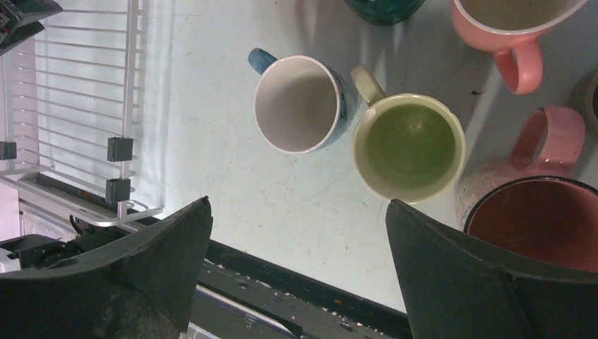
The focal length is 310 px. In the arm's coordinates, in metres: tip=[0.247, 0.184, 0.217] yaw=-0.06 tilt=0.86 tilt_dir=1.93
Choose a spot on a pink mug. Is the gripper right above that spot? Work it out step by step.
Pink mug: at (497, 33)
Where the gripper would land: (359, 173)
Error right in the picture ≈ 0.092 m
Error up in the picture ≈ 0.099 m
Picture right, in the arm's axes = (cos(yaw), sin(yaw)) = (cos(-0.06), sin(-0.06)) = (0.998, -0.060)
Picture up, in the arm's axes = (-sin(yaw), cos(yaw)) = (0.060, 0.998)
Move = error right * picture right + error up * picture up = 0.092 * (0.998, -0.060) + 0.099 * (0.060, 0.998) = (0.098, 0.093) m
New position = tip + move = (0.247, 0.184) + (0.098, 0.093) = (0.345, 0.277) m
Length of the move = sqrt(0.098^2 + 0.093^2) = 0.135 m
Lined up (within 0.02 m)? 0.135 >= 0.02, so no
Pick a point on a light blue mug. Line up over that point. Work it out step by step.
Light blue mug: at (304, 105)
Where the gripper would land: (359, 173)
Error right in the picture ≈ -0.079 m
Error up in the picture ≈ 0.062 m
Picture right, in the arm's axes = (cos(yaw), sin(yaw)) = (cos(-0.06), sin(-0.06)) = (0.998, -0.060)
Picture up, in the arm's axes = (-sin(yaw), cos(yaw)) = (0.060, 0.998)
Move = error right * picture right + error up * picture up = -0.079 * (0.998, -0.060) + 0.062 * (0.060, 0.998) = (-0.075, 0.067) m
New position = tip + move = (0.247, 0.184) + (-0.075, 0.067) = (0.172, 0.251) m
Length of the move = sqrt((-0.075)^2 + 0.067^2) = 0.101 m
Already lined up (within 0.02 m)? 0.101 >= 0.02, so no
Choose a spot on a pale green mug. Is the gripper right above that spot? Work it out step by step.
Pale green mug: at (407, 135)
Where the gripper would land: (359, 173)
Error right in the picture ≈ 0.030 m
Error up in the picture ≈ 0.031 m
Picture right, in the arm's axes = (cos(yaw), sin(yaw)) = (cos(-0.06), sin(-0.06)) = (0.998, -0.060)
Picture up, in the arm's axes = (-sin(yaw), cos(yaw)) = (0.060, 0.998)
Move = error right * picture right + error up * picture up = 0.030 * (0.998, -0.060) + 0.031 * (0.060, 0.998) = (0.032, 0.029) m
New position = tip + move = (0.247, 0.184) + (0.032, 0.029) = (0.279, 0.213) m
Length of the move = sqrt(0.032^2 + 0.029^2) = 0.043 m
Lined up (within 0.02 m)? 0.043 >= 0.02, so no
